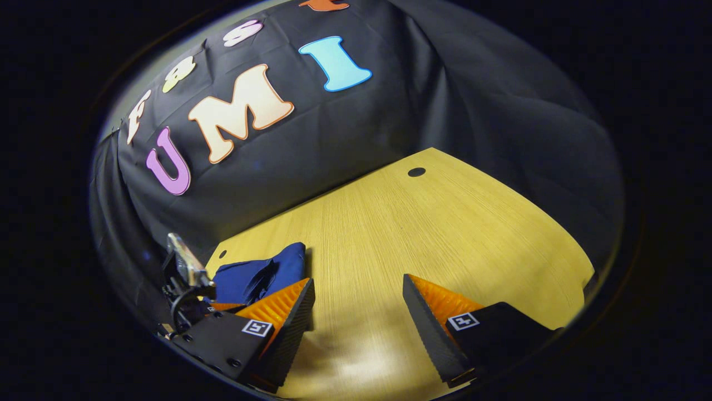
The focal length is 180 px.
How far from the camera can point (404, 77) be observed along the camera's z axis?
0.484 m

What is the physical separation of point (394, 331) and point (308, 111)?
66.7cm

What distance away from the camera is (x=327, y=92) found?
0.481m

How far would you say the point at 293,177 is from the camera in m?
0.611

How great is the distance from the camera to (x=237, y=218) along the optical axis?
2.141 ft

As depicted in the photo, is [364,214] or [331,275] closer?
[331,275]

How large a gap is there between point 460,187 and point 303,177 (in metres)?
0.501

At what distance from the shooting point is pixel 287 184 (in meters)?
0.622

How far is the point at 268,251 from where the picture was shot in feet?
1.629

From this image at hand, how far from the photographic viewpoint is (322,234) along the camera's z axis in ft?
1.510

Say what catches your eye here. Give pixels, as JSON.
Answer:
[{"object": "jeans", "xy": [261, 275]}]

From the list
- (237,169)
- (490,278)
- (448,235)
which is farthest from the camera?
(237,169)

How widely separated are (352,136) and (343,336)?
61.1 centimetres

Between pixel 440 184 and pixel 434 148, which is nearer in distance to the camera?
pixel 440 184

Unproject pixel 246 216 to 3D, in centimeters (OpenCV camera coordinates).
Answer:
(-45.7, 5.5, 65.9)

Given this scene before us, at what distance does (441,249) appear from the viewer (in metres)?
0.278

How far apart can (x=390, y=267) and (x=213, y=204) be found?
740 mm

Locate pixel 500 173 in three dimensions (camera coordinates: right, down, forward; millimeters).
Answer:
(625, -156, 577)
